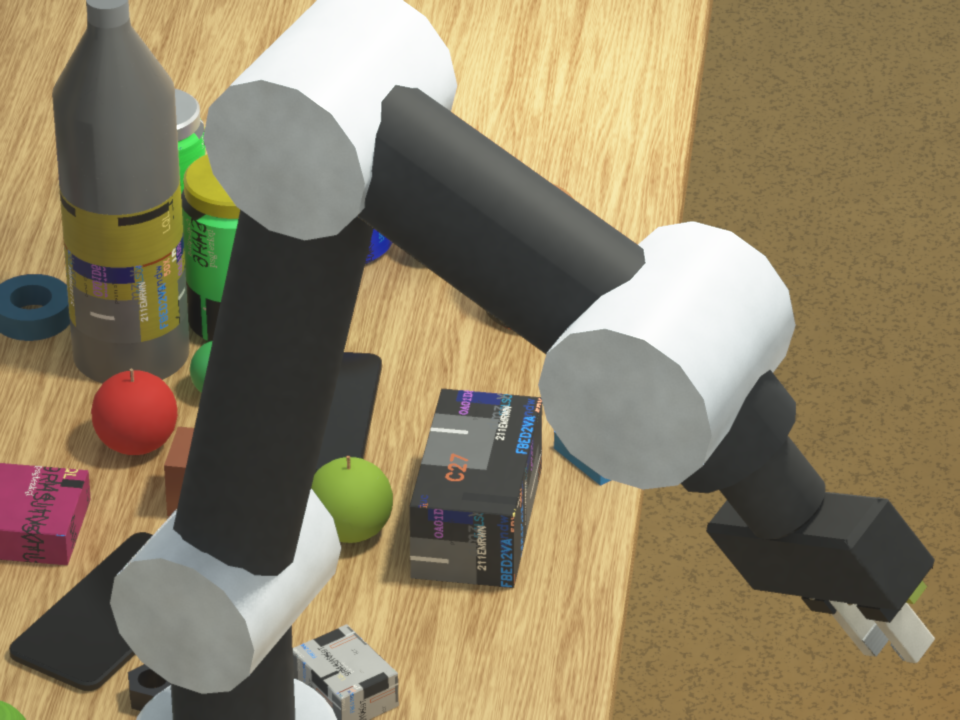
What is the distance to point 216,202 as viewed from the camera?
3031mm

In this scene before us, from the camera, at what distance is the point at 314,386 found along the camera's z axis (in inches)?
97.50

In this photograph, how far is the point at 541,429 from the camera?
2.96m

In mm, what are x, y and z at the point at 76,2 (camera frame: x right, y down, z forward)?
(-343, -304, 3509)

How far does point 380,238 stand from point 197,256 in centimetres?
18.0

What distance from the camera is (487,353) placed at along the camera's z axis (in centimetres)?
310.3

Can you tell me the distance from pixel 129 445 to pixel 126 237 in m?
0.15

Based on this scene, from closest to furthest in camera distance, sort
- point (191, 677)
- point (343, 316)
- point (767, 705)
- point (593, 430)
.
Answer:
point (593, 430) → point (343, 316) → point (191, 677) → point (767, 705)

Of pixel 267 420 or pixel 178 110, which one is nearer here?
pixel 267 420

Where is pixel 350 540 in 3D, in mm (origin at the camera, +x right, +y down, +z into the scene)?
(-91, 127, 2905)

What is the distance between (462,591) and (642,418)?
65.4cm

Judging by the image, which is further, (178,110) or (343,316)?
(178,110)

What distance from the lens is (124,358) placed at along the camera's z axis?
3057 mm

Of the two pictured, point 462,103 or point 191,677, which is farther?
point 462,103

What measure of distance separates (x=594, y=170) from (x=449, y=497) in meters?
0.52

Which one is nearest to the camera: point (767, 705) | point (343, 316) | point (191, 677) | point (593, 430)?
point (593, 430)

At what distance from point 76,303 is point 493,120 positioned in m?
0.46

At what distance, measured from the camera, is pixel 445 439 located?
291.2cm

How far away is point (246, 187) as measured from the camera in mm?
2359

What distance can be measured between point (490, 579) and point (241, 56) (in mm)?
721

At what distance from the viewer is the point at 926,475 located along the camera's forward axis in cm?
418.3

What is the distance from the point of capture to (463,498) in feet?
9.38

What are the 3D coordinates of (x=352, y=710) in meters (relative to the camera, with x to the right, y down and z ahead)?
(-0.085, 0.234, 2.757)
